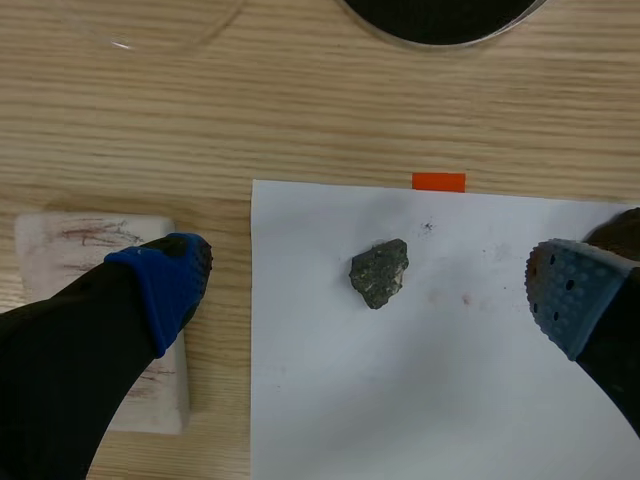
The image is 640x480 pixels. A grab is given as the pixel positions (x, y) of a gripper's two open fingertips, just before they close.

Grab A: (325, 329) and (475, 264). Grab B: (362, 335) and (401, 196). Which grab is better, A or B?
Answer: B

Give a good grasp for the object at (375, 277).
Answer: [[356, 224], [411, 309]]

